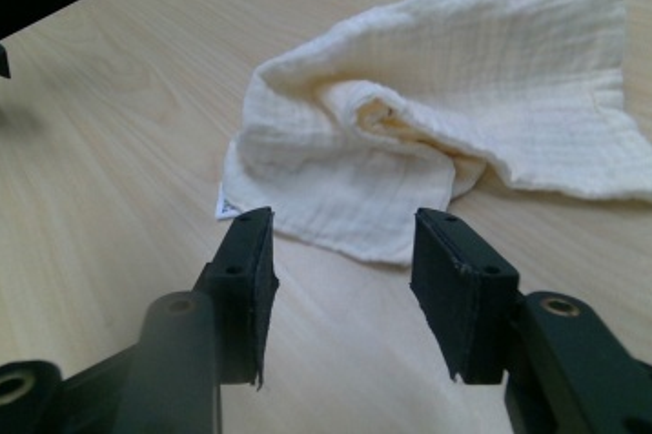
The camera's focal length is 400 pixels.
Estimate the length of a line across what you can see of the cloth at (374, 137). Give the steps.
Real size: about 22.7 cm
Edges: (224, 170), (621, 84)
Size in pixels = sqrt((621 - 224)^2 + (170 - 84)^2) = 406 px
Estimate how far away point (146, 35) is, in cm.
36.7
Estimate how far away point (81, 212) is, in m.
0.243
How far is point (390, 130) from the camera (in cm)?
19.5
